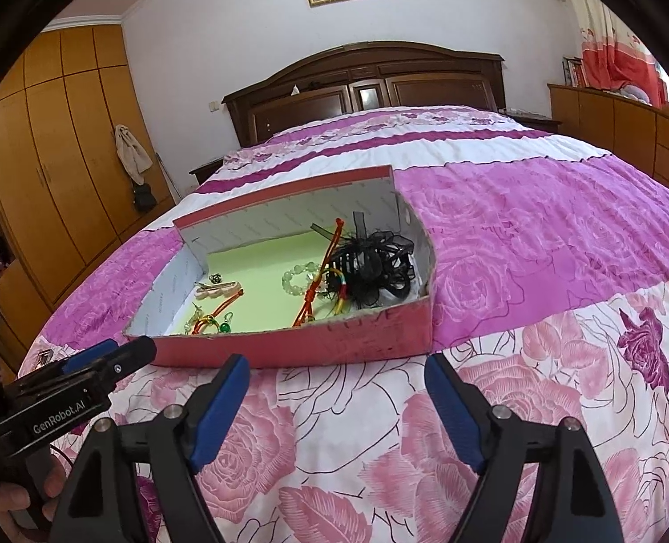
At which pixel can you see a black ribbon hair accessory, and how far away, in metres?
(375, 268), 0.205 metres

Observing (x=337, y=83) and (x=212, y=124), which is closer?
(x=337, y=83)

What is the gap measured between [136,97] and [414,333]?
284.1 cm

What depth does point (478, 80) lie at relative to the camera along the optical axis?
4.426 ft

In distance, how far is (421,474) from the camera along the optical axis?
0.108 m

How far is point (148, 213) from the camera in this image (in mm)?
1894

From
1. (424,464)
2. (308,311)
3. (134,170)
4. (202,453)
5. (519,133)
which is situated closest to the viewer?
(202,453)

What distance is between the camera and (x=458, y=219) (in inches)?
11.35

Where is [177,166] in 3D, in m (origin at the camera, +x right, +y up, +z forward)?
(-1.399, 0.962, 2.034)

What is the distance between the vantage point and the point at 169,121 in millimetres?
1778

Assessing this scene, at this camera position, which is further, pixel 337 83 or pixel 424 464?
pixel 337 83

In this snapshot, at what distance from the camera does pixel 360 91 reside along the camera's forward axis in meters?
1.542

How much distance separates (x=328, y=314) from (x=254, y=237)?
15.1 centimetres

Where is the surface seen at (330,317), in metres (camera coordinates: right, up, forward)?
(-0.002, -0.027, 0.156)

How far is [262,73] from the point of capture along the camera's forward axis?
5.152 ft

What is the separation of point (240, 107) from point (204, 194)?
51.95 inches

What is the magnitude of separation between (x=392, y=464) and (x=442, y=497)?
35 millimetres

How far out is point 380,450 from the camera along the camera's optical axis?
0.418ft
